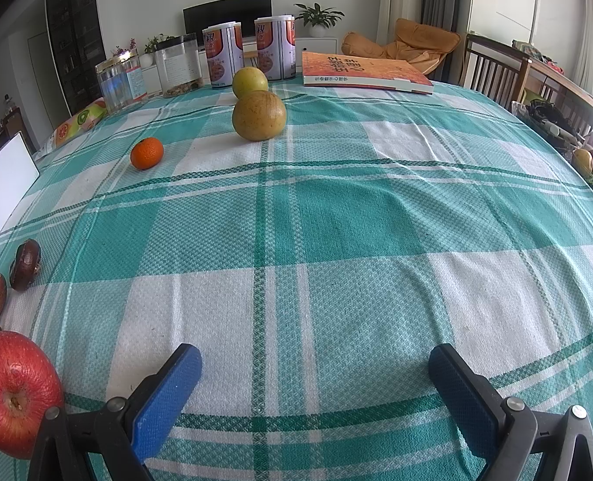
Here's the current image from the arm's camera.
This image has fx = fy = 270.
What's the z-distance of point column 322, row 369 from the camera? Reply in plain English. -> Point column 322, row 369 sits about 0.104 m away.
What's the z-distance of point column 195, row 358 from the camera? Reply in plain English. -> Point column 195, row 358 sits about 0.101 m away.
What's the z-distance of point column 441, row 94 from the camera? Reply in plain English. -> Point column 441, row 94 sits about 0.365 m away.
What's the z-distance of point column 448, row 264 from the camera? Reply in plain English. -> Point column 448, row 264 sits about 0.135 m away.
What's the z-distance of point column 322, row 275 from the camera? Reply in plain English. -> Point column 322, row 275 sits about 0.136 m away.
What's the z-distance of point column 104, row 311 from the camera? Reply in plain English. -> Point column 104, row 311 sits about 0.127 m away.
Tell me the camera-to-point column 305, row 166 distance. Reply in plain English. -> Roughly 0.204 m.
